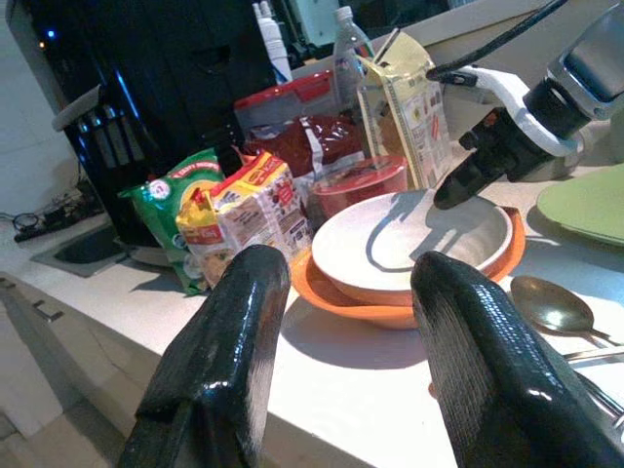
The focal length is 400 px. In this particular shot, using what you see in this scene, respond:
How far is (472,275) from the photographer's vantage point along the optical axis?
80 mm

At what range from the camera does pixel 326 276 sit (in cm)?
32.1

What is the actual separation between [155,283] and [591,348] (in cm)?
54.9

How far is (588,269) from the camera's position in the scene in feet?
1.065

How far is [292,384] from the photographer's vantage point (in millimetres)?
313

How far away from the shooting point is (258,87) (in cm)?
65.8

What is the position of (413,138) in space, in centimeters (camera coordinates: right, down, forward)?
(13.9, -13.5, 55.7)

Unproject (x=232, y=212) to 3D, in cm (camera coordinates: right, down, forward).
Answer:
(-8.8, -2.5, 43.2)

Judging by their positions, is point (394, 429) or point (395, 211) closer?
point (394, 429)

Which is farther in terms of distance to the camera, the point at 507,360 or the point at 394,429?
the point at 394,429

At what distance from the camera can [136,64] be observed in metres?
0.519

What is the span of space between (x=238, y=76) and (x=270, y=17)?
164mm

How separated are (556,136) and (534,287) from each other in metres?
0.112

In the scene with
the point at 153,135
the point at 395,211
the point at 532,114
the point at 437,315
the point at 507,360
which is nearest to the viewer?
the point at 507,360

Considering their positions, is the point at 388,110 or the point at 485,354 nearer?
the point at 485,354

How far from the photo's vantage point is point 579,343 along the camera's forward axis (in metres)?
0.261

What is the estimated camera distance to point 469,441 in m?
0.070

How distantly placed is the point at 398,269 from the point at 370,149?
10.37 inches

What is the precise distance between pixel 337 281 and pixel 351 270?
0.066 m

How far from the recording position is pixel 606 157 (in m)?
0.502

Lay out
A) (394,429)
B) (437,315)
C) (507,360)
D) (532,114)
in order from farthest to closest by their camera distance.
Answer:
(532,114) > (394,429) > (437,315) > (507,360)

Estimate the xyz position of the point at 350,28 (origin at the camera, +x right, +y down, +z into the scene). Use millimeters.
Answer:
(57, -324, 624)

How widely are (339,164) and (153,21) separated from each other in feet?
1.026
